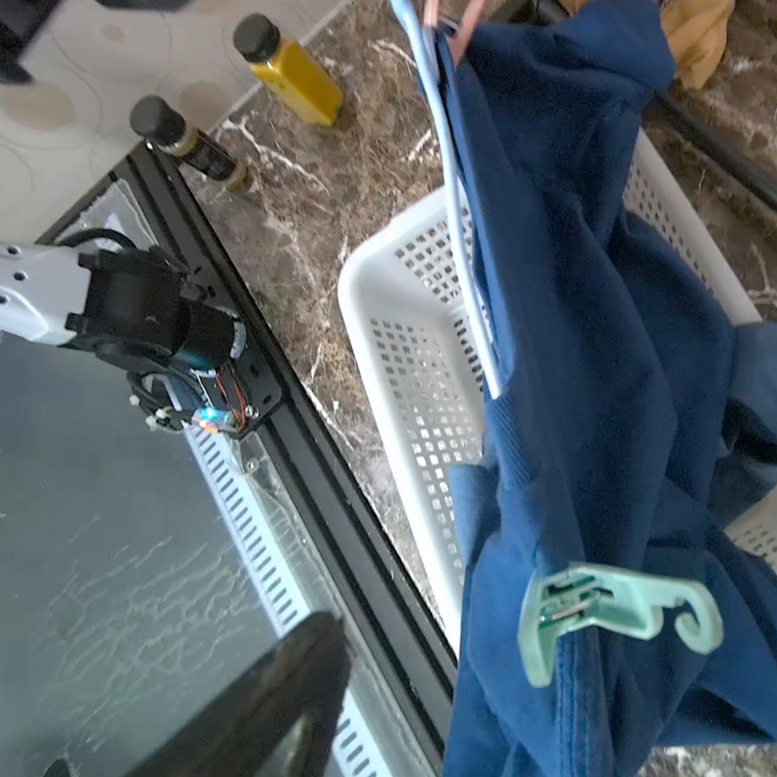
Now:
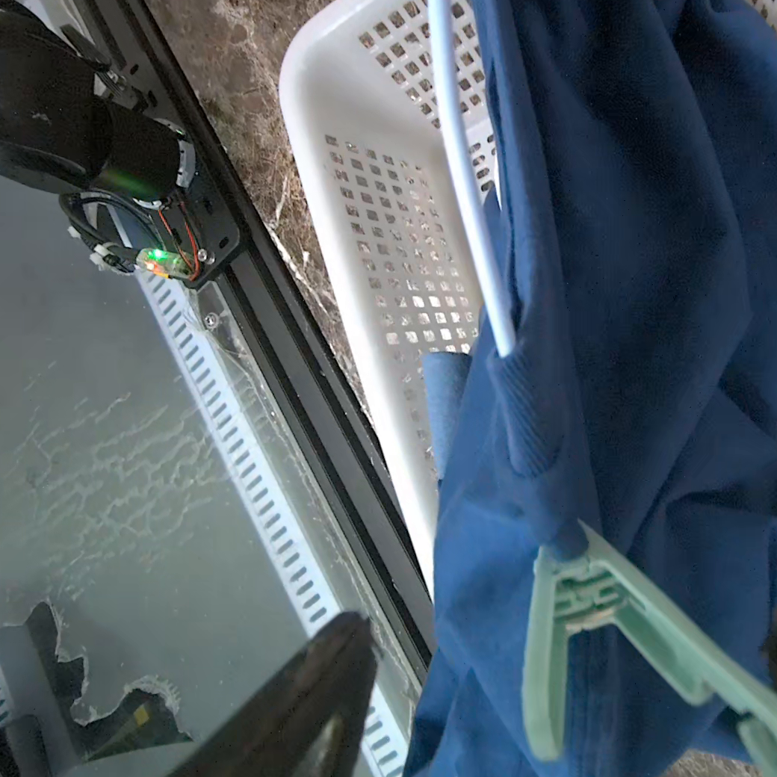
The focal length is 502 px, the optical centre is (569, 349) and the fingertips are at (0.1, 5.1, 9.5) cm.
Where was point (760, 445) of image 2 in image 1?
[692, 506]
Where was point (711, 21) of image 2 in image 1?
[629, 238]
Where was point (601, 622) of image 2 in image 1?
[583, 624]
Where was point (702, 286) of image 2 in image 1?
[638, 405]
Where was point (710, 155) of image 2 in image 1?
[638, 321]
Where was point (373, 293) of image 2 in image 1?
[404, 426]
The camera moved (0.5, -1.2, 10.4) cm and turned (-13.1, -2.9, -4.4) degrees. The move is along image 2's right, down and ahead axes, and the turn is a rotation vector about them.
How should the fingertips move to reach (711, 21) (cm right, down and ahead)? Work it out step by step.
Same point in image 1: (629, 238)
Lens distortion: small, but non-square pixels can throw off triangulation
Estimated depth ≈ 21.5 cm
Right of the camera ≈ 6.1 cm
Down from the camera ≈ -13.2 cm
From the fingertips = (right, down, depth) - fingertips = (6.1, -13.2, 21.5) - (0.1, 5.1, 9.5) = (6.0, -18.3, 12.0) cm
Would closing now pinch that exact spot? no
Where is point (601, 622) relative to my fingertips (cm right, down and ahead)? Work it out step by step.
Same point in image 1: (583, 624)
Lens distortion: small, but non-square pixels can throw off triangulation
Estimated depth ≈ 10.5 cm
Right of the camera ≈ 0.7 cm
Down from the camera ≈ 5.3 cm
From the fingertips = (right, down, depth) - fingertips = (0.7, 5.3, 10.5) - (0.1, 5.1, 9.5) = (0.6, 0.2, 1.0) cm
Would closing now pinch that exact spot? maybe
